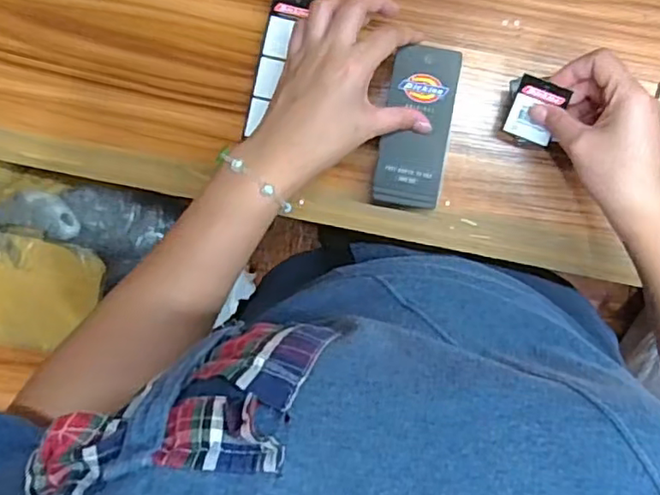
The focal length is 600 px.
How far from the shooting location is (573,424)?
216mm

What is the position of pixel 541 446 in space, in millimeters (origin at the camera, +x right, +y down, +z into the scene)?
(75, 69, 212)

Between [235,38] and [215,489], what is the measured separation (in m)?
0.394

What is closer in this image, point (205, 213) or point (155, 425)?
point (155, 425)

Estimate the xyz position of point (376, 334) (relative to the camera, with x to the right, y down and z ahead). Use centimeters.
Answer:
(2.2, 3.7, 26.9)

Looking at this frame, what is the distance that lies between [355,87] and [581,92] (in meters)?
0.161

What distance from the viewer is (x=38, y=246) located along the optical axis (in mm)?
536

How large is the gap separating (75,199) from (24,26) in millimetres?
191

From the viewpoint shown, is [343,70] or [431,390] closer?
[431,390]

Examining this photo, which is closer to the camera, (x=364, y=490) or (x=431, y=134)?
(x=364, y=490)

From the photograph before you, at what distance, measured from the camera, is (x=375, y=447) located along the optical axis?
210mm

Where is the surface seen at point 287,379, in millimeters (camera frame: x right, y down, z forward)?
(-14, 45, 220)

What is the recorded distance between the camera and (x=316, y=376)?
226 millimetres

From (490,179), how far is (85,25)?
1.182ft

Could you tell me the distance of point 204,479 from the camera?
19.1 centimetres

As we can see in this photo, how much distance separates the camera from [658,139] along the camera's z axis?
0.356 meters

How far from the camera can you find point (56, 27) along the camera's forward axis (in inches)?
20.23

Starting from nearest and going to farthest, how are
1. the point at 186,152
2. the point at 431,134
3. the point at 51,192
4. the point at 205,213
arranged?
the point at 205,213
the point at 431,134
the point at 186,152
the point at 51,192

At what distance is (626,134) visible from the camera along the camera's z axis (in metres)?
0.354

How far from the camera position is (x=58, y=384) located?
0.360 m

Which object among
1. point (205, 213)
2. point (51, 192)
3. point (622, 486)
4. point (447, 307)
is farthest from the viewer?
point (51, 192)

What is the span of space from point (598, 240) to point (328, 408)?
330mm

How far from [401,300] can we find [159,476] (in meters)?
0.194
